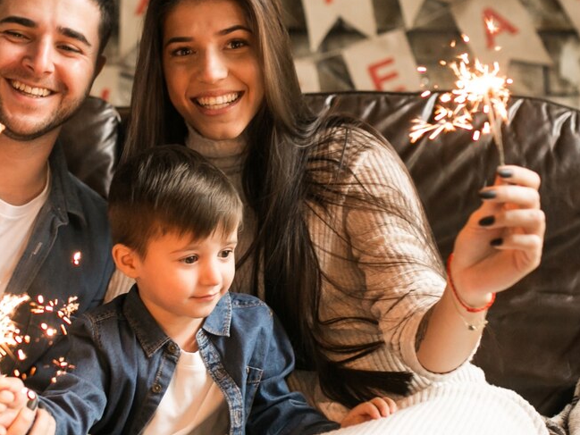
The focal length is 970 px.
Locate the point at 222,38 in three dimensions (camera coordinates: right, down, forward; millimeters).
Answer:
(-122, -320, 1729)

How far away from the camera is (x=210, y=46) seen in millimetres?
1716

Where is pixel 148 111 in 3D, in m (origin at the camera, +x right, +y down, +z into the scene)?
(-0.27, -0.20, 1.82)

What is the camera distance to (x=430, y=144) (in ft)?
7.04

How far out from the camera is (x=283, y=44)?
1.77m

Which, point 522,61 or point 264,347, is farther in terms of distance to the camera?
point 522,61

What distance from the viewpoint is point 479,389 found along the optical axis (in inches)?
59.3

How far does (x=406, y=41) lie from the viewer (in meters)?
3.39

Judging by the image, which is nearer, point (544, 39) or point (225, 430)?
point (225, 430)

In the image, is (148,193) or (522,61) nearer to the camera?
(148,193)

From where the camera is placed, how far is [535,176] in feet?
4.20

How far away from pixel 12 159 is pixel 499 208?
872 mm

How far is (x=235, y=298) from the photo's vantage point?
1.60 metres

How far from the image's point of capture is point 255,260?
1729mm

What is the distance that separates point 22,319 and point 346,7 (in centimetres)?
199

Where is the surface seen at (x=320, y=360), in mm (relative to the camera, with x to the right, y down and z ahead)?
(50, 242, 1671)

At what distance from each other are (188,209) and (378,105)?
884 millimetres

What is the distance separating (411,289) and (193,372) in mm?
363

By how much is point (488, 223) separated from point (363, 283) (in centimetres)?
44

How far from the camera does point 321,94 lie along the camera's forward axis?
2218mm

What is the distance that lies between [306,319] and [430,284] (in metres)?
0.25

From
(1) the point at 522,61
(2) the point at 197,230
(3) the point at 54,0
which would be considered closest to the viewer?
(2) the point at 197,230

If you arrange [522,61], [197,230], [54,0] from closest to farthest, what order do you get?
[197,230] < [54,0] < [522,61]
